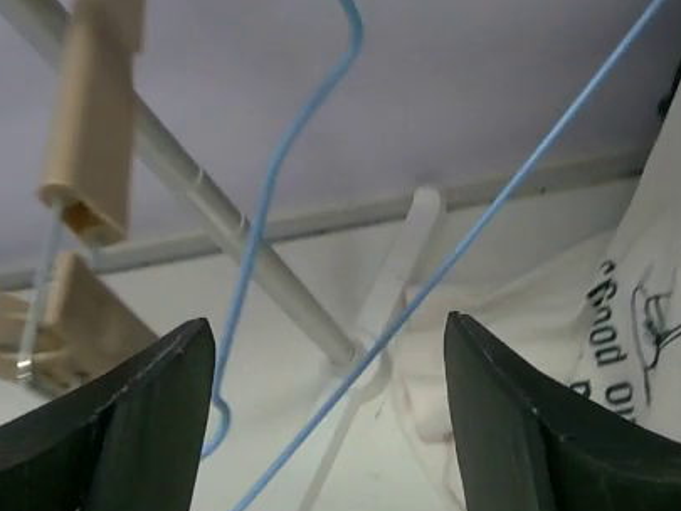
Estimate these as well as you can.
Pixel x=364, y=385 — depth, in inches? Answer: approximately 22.0 in
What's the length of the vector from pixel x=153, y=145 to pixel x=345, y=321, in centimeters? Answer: approximately 33.7 cm
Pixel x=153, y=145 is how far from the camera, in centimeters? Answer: approximately 31.1 cm
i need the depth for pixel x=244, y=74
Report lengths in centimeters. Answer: approximately 54.5 cm
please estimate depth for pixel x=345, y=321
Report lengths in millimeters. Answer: approximately 615 mm
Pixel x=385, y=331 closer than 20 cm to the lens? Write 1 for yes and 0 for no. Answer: 0
